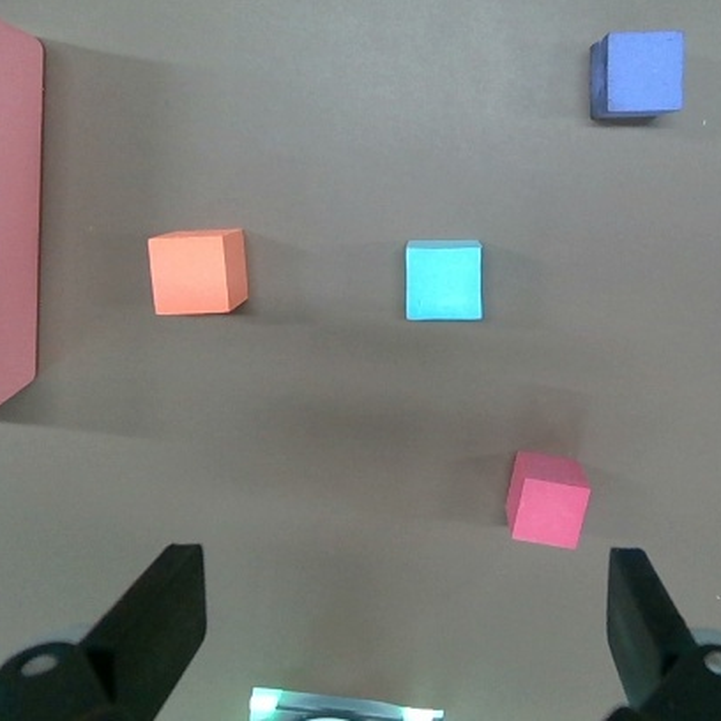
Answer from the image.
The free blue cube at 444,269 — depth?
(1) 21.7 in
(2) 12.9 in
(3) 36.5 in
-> (1) 21.7 in
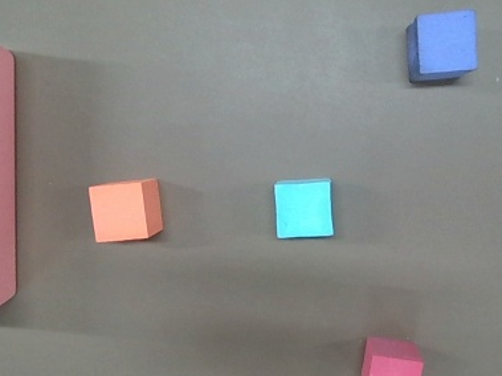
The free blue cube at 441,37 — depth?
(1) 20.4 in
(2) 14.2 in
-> (1) 20.4 in
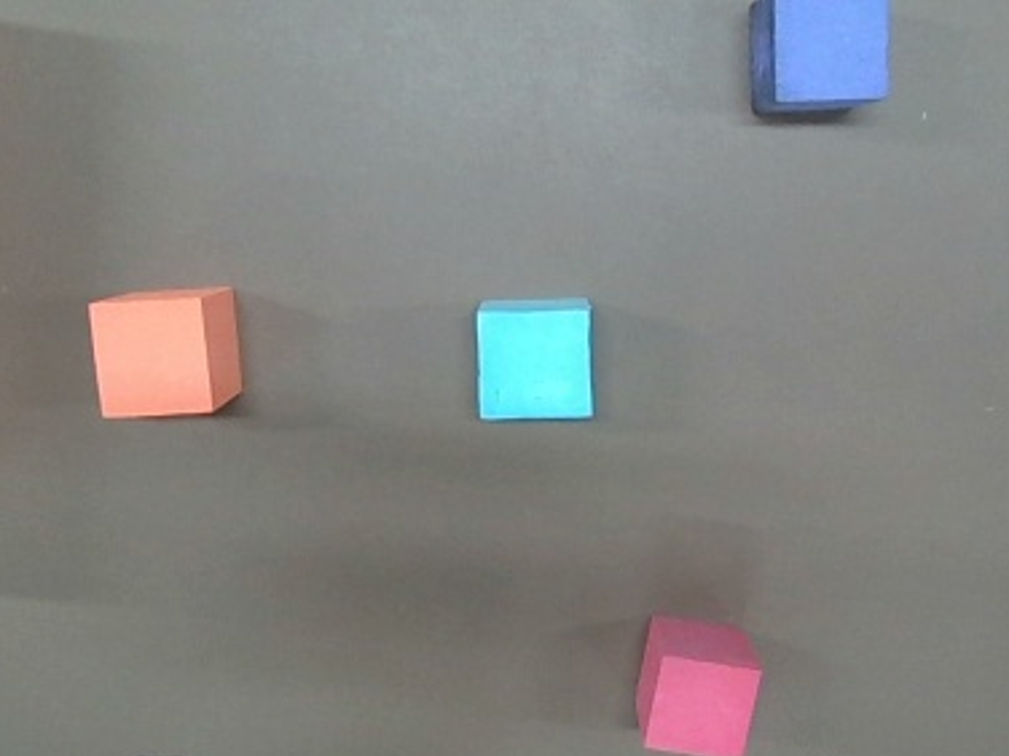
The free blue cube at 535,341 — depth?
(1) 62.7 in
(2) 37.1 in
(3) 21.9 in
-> (3) 21.9 in
